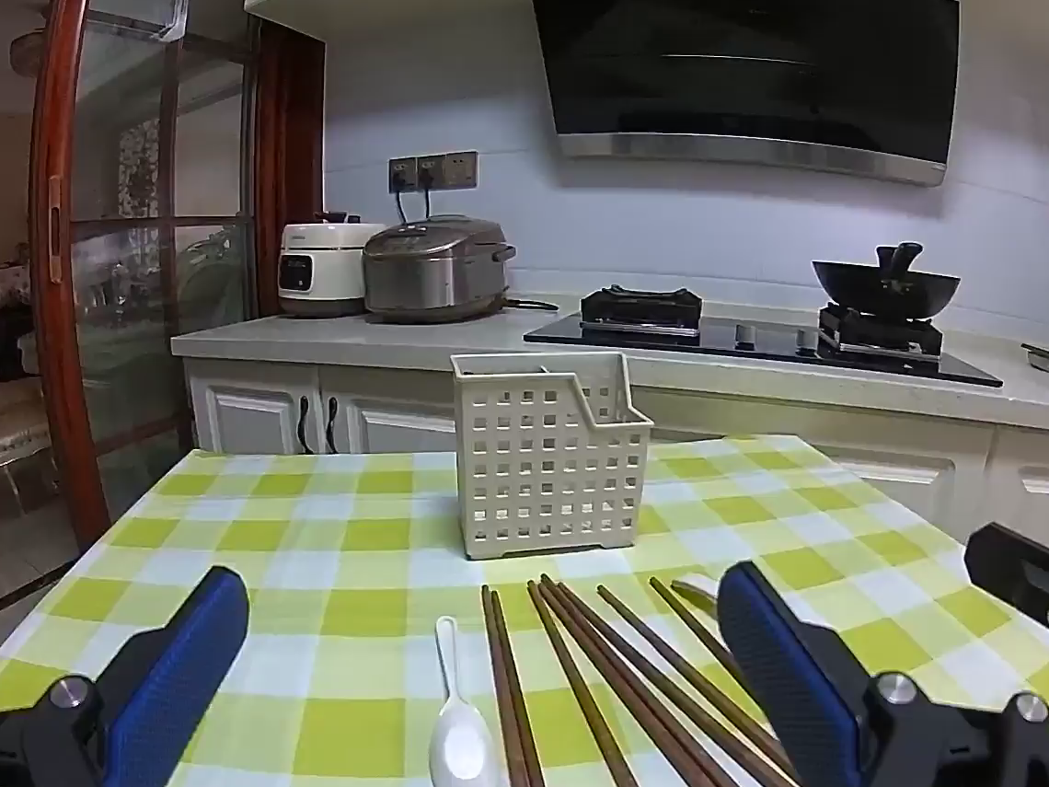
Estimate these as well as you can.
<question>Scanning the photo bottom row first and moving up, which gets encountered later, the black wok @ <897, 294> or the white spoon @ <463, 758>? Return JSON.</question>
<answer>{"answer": "the black wok"}</answer>
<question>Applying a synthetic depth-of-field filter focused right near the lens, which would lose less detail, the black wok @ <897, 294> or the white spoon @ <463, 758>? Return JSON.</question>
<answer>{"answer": "the white spoon"}</answer>
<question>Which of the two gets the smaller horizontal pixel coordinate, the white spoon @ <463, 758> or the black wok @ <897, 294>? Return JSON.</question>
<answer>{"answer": "the white spoon"}</answer>
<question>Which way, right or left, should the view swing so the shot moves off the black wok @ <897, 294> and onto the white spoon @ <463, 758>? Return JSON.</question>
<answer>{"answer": "left"}</answer>
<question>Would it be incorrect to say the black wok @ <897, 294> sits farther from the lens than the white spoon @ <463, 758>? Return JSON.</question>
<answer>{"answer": "no"}</answer>
